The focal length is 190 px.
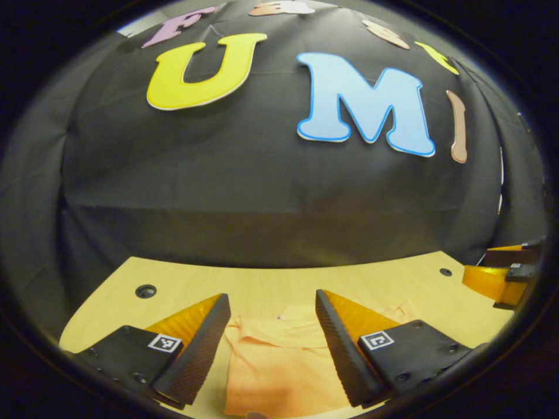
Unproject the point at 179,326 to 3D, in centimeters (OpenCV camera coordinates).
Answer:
(-5.7, 7.6, 7.4)

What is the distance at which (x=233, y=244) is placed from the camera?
447 millimetres

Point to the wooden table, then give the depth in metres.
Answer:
[254,286], 0.397 metres

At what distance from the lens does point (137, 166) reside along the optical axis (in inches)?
15.14

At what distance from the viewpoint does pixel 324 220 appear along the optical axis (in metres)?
0.437

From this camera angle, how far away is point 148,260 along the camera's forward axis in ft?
1.422

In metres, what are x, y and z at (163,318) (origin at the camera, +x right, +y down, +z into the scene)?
(-0.227, 0.244, 0.252)

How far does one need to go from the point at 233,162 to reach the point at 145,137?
277 mm

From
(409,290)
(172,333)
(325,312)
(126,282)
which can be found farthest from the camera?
(409,290)

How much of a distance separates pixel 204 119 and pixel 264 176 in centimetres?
22.6

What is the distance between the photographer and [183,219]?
0.421m

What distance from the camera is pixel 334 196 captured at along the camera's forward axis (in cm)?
42.0

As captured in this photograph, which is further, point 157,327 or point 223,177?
point 223,177

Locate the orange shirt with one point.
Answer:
(278,363)

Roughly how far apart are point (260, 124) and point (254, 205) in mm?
216

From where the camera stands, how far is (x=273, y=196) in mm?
416

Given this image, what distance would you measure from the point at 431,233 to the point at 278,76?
2.415ft

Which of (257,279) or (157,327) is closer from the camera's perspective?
(157,327)

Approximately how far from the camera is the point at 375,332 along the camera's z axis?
0.067 metres
